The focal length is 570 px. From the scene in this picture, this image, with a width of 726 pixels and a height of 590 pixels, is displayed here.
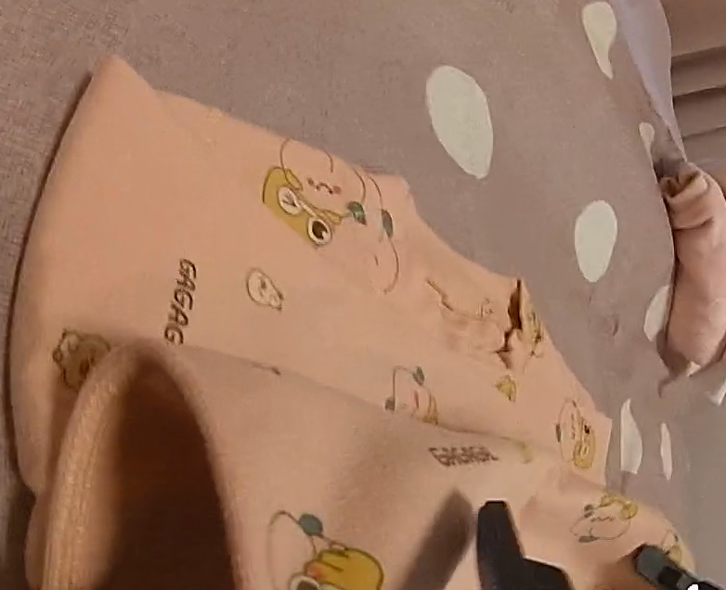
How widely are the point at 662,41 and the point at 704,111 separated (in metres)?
0.468

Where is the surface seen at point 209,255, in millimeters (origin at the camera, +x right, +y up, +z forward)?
(-42, 11, 151)

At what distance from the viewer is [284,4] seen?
20.6cm

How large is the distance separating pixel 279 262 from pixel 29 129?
8.5cm

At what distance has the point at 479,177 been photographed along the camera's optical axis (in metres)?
0.310

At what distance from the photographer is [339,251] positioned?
0.653 ft

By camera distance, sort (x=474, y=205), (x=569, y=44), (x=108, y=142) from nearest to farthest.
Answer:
1. (x=108, y=142)
2. (x=474, y=205)
3. (x=569, y=44)

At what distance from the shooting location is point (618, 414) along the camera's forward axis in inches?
17.33

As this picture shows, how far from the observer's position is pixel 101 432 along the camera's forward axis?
10.0 cm

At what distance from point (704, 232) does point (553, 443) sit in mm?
337

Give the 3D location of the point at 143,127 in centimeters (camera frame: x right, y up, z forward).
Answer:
(-6.0, 4.7, 14.3)

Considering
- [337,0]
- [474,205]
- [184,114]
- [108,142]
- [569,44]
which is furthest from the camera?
[569,44]

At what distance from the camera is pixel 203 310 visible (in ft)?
0.480

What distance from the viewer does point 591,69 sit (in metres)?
0.378

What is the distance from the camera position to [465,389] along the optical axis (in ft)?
0.782

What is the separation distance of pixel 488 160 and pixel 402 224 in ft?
0.377

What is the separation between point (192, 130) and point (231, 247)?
0.038 metres

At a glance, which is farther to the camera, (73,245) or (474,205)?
(474,205)

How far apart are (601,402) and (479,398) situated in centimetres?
21.5

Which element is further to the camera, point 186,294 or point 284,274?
point 284,274

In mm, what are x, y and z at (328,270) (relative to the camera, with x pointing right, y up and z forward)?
(-12, 8, 190)

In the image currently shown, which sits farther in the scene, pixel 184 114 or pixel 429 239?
pixel 429 239

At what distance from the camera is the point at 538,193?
14.64 inches
